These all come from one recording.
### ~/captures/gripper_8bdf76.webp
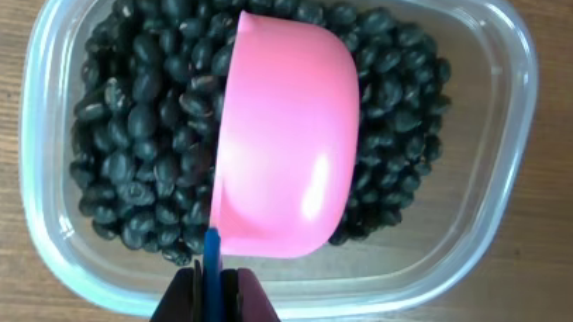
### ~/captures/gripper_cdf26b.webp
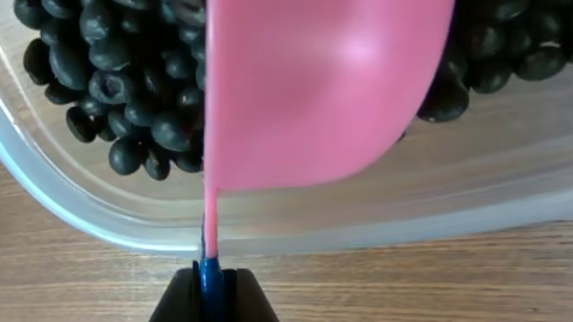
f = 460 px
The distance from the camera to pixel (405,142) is 6 in.
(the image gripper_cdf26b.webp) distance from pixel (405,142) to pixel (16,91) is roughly 6 in
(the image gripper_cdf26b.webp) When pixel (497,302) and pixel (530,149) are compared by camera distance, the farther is pixel (497,302).
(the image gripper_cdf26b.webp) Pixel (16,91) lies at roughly 7 in from the camera.
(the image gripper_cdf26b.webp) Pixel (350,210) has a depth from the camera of 7 in.
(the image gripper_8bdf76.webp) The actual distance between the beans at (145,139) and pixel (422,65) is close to 4 in.
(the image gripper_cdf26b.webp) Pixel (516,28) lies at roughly 4 in from the camera.
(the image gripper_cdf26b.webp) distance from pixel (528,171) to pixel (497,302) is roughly 2 in
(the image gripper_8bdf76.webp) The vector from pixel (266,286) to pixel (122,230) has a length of 4 in.
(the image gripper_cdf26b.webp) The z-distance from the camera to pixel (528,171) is 6 in.
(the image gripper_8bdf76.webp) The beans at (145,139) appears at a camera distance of 5 in.
